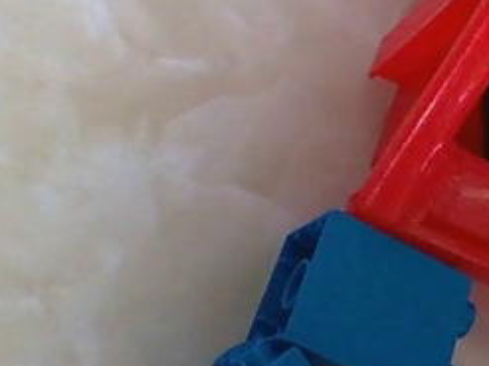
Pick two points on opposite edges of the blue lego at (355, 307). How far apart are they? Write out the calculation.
Actual size ≈ 4.8 cm
Edge pixels: (276, 267), (450, 357)
Size in the image = sqrt((450 - 276)^2 + (357 - 267)^2) = 196 px
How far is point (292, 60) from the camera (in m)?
0.23
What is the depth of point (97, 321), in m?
0.18
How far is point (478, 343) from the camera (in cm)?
21.2
